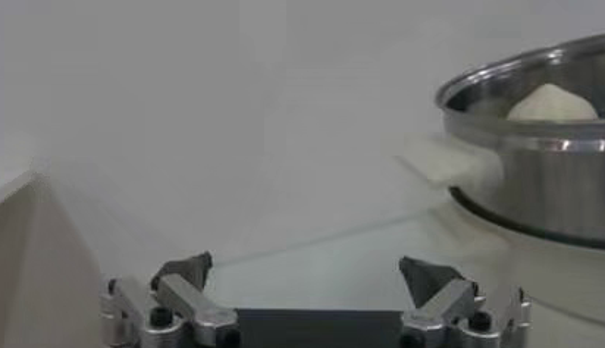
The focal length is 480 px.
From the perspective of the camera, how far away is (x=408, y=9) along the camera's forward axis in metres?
0.602

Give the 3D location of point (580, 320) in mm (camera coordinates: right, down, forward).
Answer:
(173, 91, 310)

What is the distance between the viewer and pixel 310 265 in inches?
25.20

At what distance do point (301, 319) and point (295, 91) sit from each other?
0.491 metres

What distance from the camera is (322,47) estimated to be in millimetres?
613

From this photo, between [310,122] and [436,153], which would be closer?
[436,153]

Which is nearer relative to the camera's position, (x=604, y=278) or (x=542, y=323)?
(x=604, y=278)

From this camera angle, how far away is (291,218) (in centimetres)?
68.5

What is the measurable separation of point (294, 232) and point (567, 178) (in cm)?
45.5

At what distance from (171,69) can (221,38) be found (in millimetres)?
76

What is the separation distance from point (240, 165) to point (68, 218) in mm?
255

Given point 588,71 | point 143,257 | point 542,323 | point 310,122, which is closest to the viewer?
point 542,323

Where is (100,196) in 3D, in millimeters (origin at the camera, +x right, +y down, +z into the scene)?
(-280, 30, 662)

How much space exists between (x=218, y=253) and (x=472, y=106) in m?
0.420

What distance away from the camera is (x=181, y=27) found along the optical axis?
59.7cm

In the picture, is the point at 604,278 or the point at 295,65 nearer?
the point at 604,278

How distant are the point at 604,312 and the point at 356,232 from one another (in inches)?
16.06

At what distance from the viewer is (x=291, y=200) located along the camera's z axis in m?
0.676

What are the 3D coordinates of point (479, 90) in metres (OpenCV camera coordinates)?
(0.157, -0.075, 0.431)

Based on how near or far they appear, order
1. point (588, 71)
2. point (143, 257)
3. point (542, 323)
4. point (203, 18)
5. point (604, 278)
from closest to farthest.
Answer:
point (604, 278)
point (542, 323)
point (588, 71)
point (203, 18)
point (143, 257)

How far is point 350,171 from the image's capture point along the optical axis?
0.667 m

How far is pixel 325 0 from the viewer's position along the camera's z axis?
594 millimetres

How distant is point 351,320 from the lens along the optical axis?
16.3 centimetres
